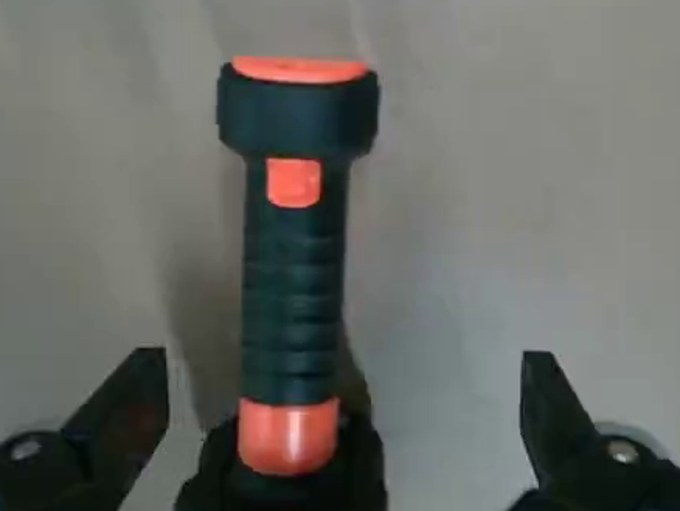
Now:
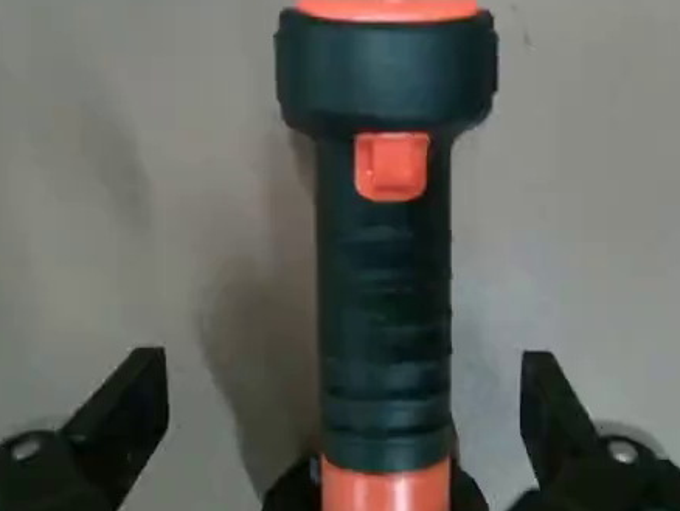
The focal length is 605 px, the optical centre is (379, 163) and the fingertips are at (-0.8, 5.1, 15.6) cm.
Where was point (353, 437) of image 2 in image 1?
[261, 378]
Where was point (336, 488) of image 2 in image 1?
[249, 416]
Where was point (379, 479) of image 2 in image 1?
[280, 409]
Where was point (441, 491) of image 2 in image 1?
[329, 424]
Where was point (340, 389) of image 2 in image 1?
[252, 341]
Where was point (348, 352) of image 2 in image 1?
[259, 314]
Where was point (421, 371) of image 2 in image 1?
[312, 332]
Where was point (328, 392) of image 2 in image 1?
[244, 343]
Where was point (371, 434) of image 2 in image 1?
[274, 376]
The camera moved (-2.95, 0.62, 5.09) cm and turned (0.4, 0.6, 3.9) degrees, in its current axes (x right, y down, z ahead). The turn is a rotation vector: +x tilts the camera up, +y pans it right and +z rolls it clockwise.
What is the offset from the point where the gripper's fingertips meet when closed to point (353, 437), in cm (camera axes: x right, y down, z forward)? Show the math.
In image 1: (261, 378)
Lens distortion: small
With the camera's turn undone = (261, 378) rotated by (-0.4, -0.6, -3.9) degrees = (269, 391)
Shift in x = 269 − 353 = -84 px
Pixels from centre = 269 − 379 = -110 px
Depth = (focal length × move right − pixels from centre × move ahead) / shift = (605 × (-2.95) − (-110) × 5.09) / (-84) = (-1784.75 − (-559.9)) / (-84) = -1224.85 / (-84) = 14.6 cm
Right of the camera = (x − centre x) × depth / focal length = (353 − 379) × 14.6 / 605 = -0.6 cm
Down from the camera = (y − centre y) × depth / focal length = (437 − 163) × 14.6 / 605 = 6.6 cm
Offset = (right, down, depth) − fingertips = (-0.6, 6.6, 14.6) − (-0.8, 5.1, 15.6) = (0.2, 1.5, -1.0) cm
Between the fingers? maybe
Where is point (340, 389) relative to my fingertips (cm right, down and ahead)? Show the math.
In image 1: (252, 341)
Lens distortion: small
With the camera's turn undone = (252, 341) rotated by (-0.4, -0.6, -3.9) degrees = (258, 354)
Shift in x = 258 − 340 = -82 px
Pixels from centre = 258 − 379 = -121 px
Depth = (focal length × move right − pixels from centre × move ahead) / shift = (605 × (-2.95) − (-121) × 5.09) / (-82) = (-1784.75 − (-615.89)) / (-82) = -1168.86 / (-82) = 14.3 cm
Right of the camera = (x − centre x) × depth / focal length = (340 − 379) × 14.3 / 605 = -0.9 cm
Down from the camera = (y − centre y) × depth / focal length = (389 − 163) × 14.3 / 605 = 5.3 cm
Offset = (right, down, depth) − fingertips = (-0.9, 5.3, 14.3) − (-0.8, 5.1, 15.6) = (-0.1, 0.2, -1.3) cm
Between the fingers? yes
